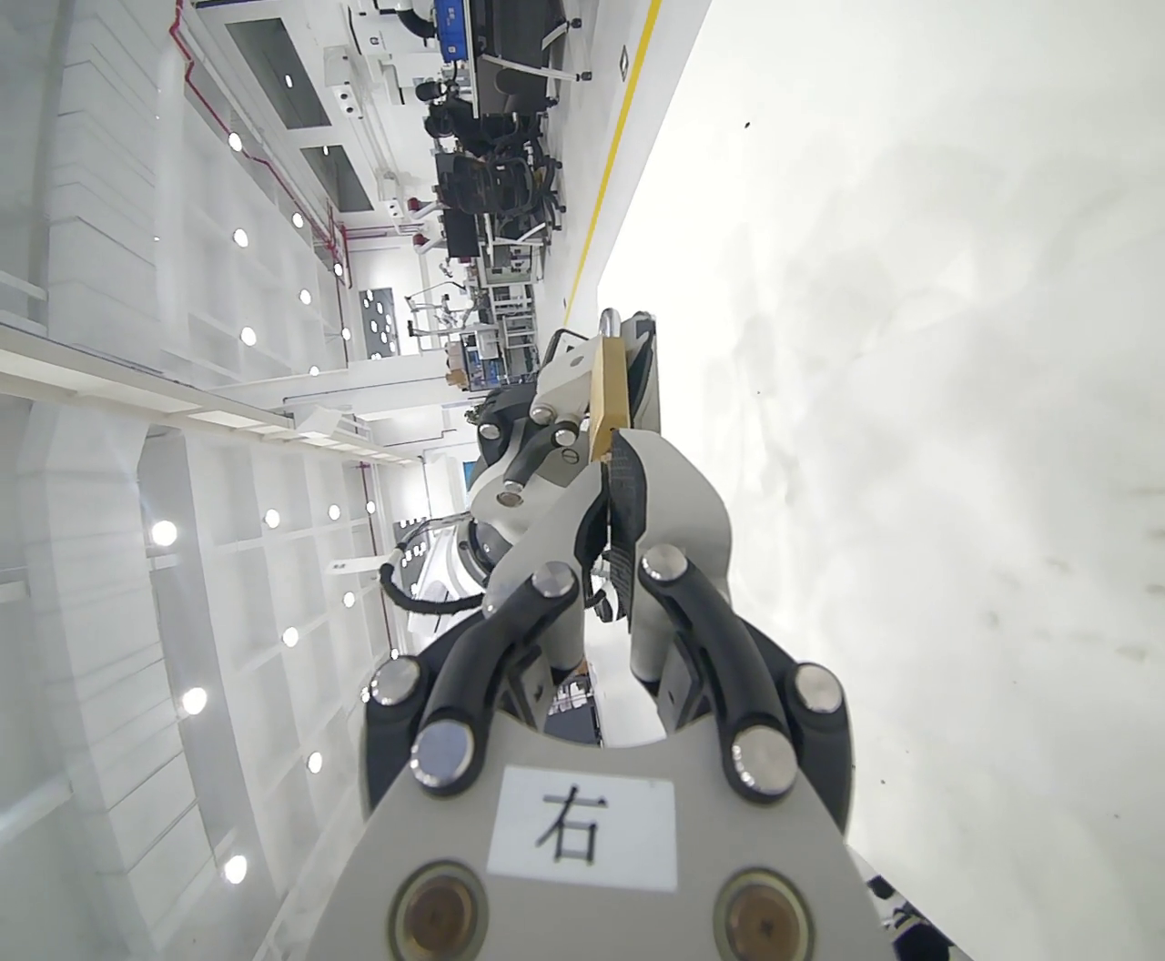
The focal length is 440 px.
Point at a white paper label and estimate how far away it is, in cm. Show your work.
Location: (616, 835)
Opposite edges: (495, 820), (675, 837)
Span in pixels = √((675 − 495)² + (837 − 820)²) = 181 px
Actual span ≈ 2.4 cm
Distance from the camera = focal length × actual span ÷ span in pixels = 440 × 2.4 ÷ 181 = 5.8 cm
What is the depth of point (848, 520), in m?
0.247
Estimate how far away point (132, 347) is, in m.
3.124
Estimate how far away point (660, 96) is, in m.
1.804
